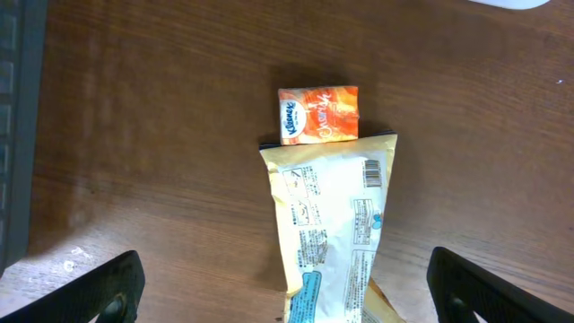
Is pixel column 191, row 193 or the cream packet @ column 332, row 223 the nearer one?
The cream packet @ column 332, row 223.
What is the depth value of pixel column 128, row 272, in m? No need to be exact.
Roughly 0.09 m.
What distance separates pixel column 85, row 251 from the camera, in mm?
Roughly 325 mm.
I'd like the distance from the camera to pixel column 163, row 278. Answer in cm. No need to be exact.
Roughly 33 cm.
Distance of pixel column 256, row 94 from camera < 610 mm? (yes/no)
Yes.
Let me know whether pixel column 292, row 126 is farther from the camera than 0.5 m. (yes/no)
No.
